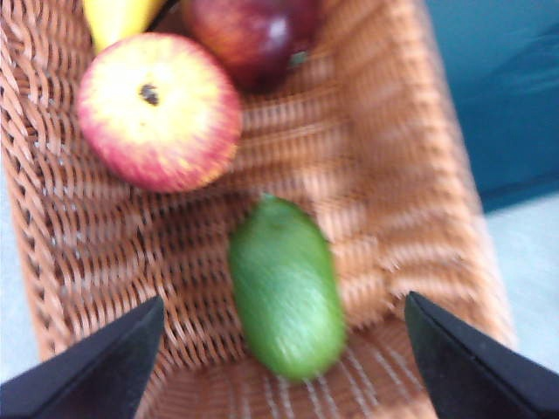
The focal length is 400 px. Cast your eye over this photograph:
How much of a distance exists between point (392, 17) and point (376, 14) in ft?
0.04

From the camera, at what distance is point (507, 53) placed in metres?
0.25

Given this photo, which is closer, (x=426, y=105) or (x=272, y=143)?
(x=426, y=105)

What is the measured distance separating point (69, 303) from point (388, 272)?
16.1 centimetres

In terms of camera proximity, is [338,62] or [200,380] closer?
[200,380]

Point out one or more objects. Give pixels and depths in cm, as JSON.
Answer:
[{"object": "red apple", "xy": [158, 112], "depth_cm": 15.9}, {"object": "avocado", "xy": [286, 301], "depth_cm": 17.0}, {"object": "dark plum", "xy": [253, 34], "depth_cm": 18.0}, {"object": "wicker basket", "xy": [410, 217], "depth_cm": 20.2}]

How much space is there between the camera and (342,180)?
0.23 meters

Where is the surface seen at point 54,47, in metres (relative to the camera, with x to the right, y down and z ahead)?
(-0.114, -0.080, 0.196)

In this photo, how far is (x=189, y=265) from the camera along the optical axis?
227mm

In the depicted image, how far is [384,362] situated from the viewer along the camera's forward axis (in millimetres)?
196

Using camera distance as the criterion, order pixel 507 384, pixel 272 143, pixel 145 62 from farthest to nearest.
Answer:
1. pixel 272 143
2. pixel 145 62
3. pixel 507 384

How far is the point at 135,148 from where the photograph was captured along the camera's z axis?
0.16 m

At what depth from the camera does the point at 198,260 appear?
22.7 cm

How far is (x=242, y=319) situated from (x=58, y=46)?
16.3cm

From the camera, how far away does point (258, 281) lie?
0.565 ft

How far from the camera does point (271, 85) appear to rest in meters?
0.21

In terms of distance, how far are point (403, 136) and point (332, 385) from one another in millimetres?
125

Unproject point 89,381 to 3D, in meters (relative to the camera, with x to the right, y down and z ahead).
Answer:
(-0.041, 0.036, 0.084)
